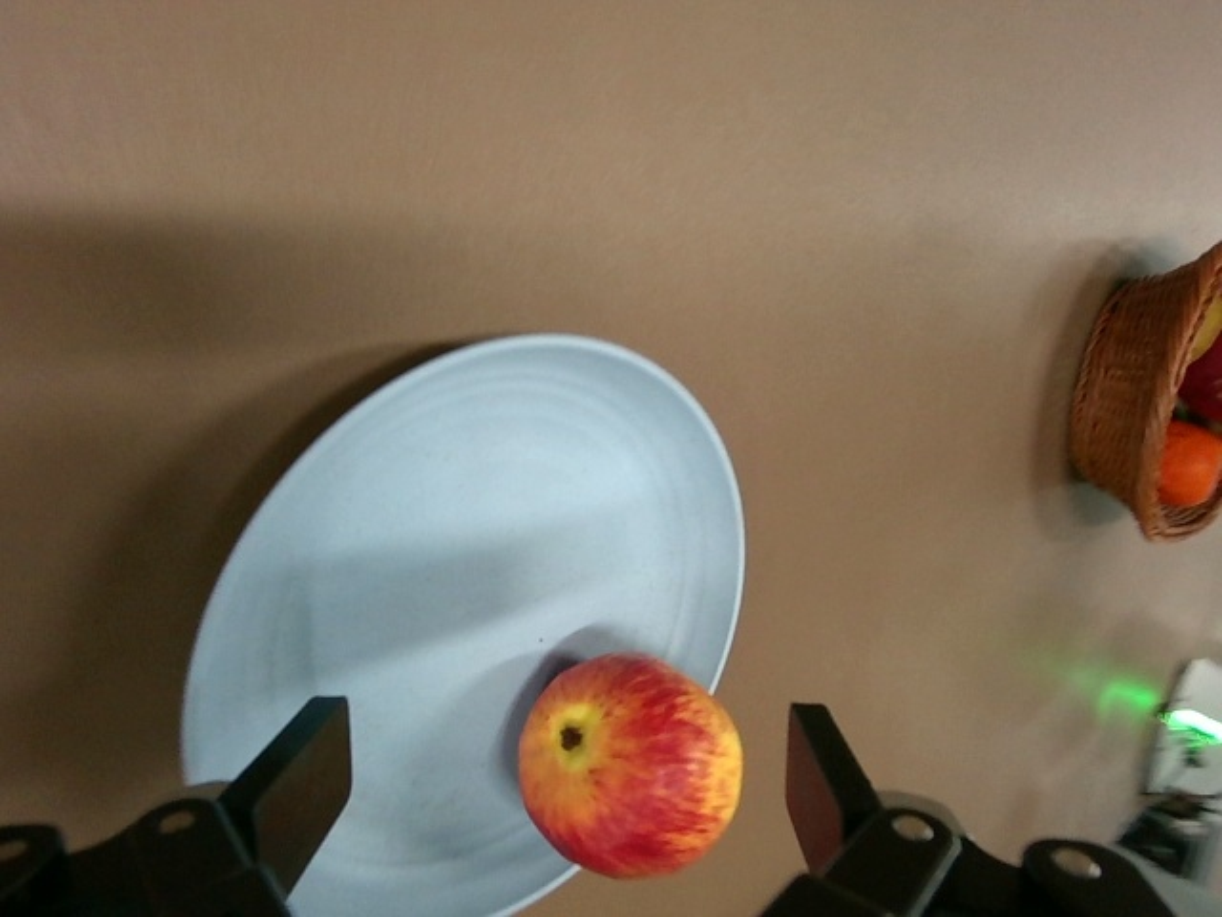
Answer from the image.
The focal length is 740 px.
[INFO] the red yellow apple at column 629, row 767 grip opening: 7.4cm
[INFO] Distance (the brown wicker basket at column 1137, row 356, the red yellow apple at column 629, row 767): 49.8cm
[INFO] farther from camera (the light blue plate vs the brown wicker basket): the brown wicker basket
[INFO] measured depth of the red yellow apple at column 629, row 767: 23.0cm
